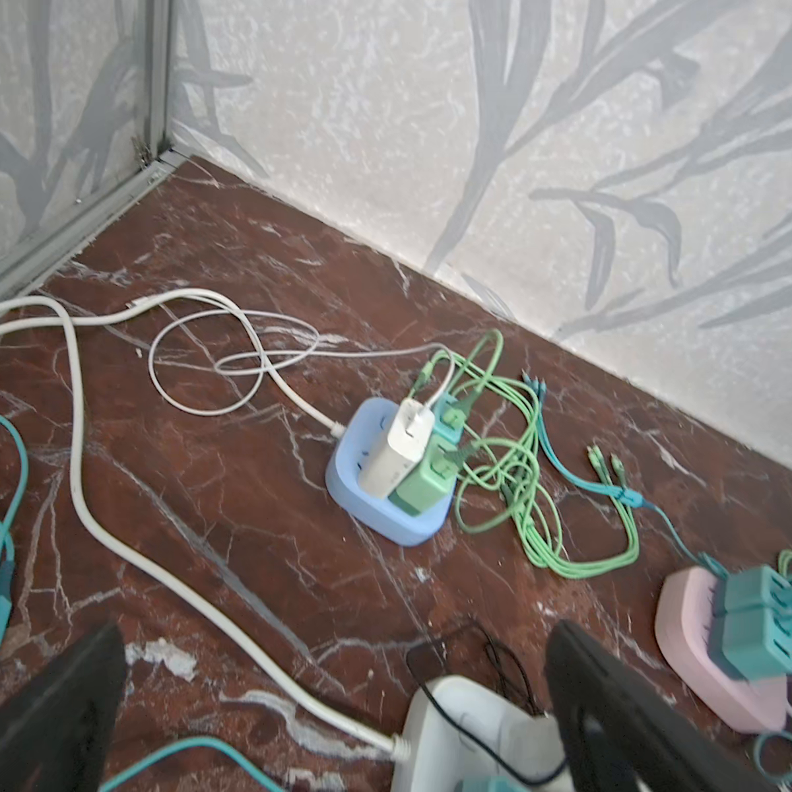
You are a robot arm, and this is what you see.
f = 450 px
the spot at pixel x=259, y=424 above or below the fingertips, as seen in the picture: above
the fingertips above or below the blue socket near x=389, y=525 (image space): below
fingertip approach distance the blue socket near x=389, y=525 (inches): 7.8
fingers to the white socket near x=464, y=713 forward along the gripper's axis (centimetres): 9.8
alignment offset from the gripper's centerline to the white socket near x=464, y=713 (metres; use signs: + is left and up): -0.082, -0.196
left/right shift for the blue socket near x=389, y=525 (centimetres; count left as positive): -4.5
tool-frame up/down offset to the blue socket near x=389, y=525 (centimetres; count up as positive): -14.6
